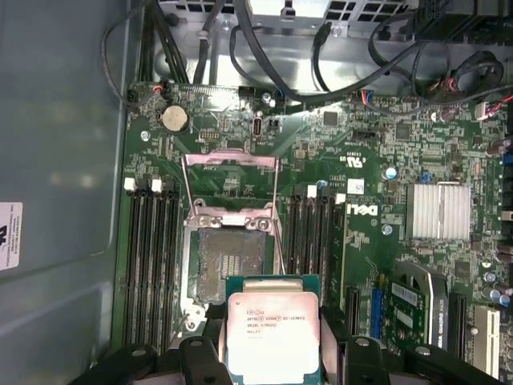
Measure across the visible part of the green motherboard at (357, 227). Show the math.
Physical size ≈ 30.3 cm
Edges: (120, 215), (500, 235)
Apparent size = √((500 − 120)² + (235 − 215)²) = 381 px
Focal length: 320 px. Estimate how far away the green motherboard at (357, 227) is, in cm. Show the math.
Depth = focal length × physical size ÷ apparent size = 320 × 30.3 ÷ 381 = 25.4 cm
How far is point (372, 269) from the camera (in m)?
0.25
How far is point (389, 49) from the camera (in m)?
0.27
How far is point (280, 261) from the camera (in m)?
0.25
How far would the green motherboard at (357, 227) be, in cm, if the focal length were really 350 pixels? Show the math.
Depth = focal length × physical size ÷ apparent size = 350 × 30.3 ÷ 381 = 27.8 cm
